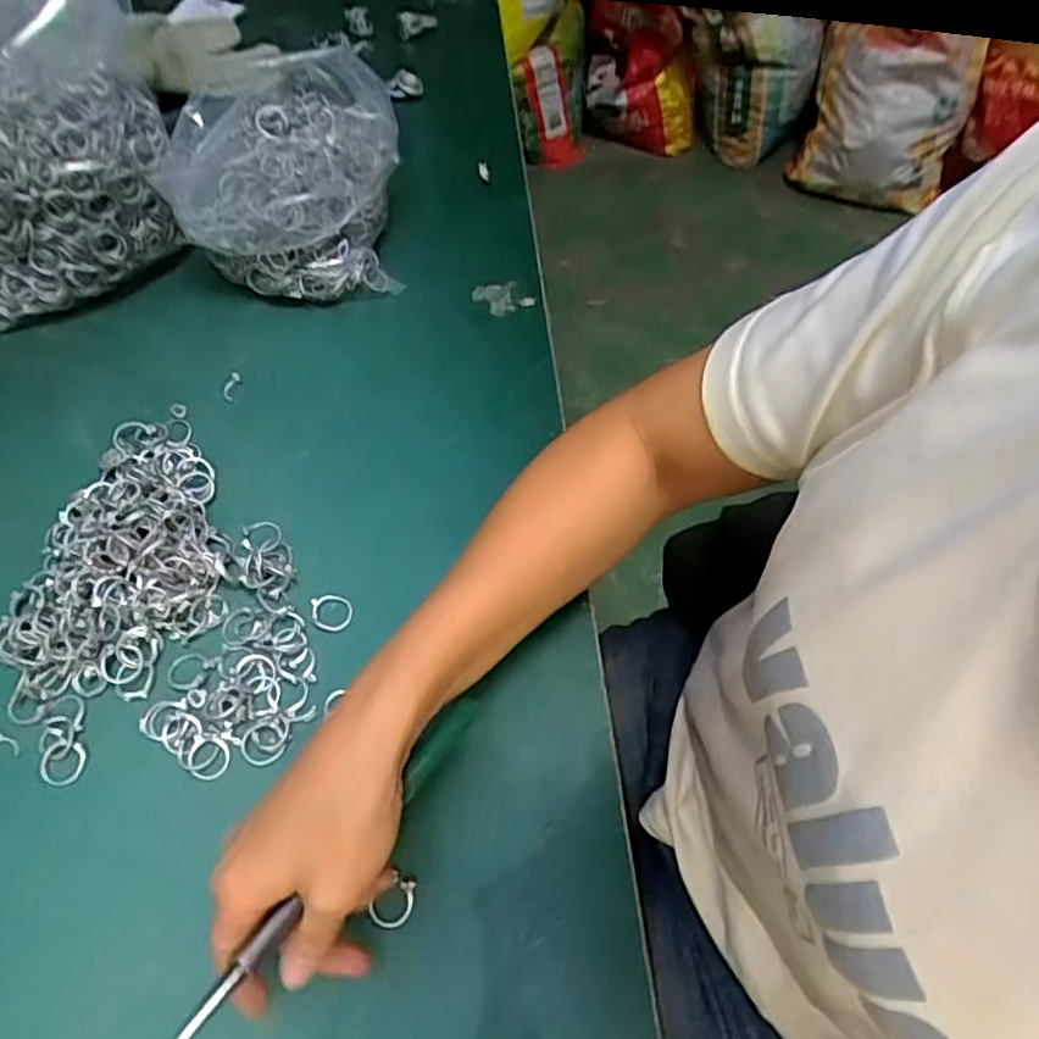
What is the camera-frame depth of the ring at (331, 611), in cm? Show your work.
Opposite edges: (310, 614), (353, 614)
Actual span across the line of sight ≈ 2.6 cm
Apparent span = 353 − 310 = 43 px
Focal length ≈ 720 px
Depth = focal length × actual span ÷ apparent span = 720 × 2.6 ÷ 43 = 43.5 cm
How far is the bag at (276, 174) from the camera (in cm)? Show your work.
Opposite edges: (309, 49), (309, 302)
Actual span across the line of sight ≈ 18.4 cm
Apparent span = 302 − 49 = 253 px
Depth = focal length × actual span ÷ apparent span = 720 × 18.4 ÷ 253 = 52.4 cm
